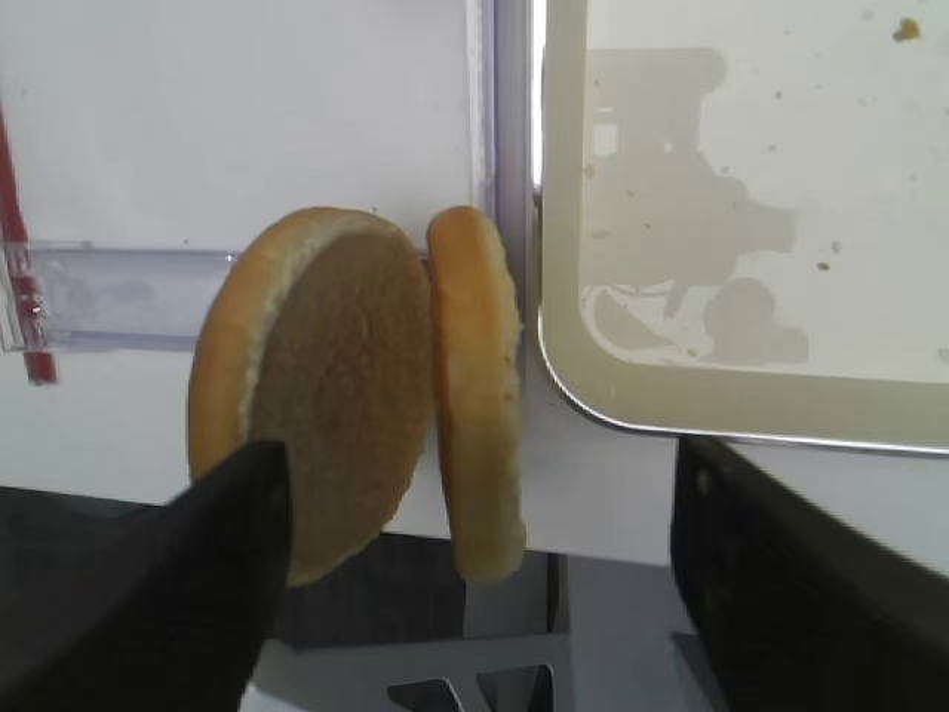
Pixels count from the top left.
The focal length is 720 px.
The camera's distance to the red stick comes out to 26.5 cm.
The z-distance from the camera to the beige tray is 19.6 cm.
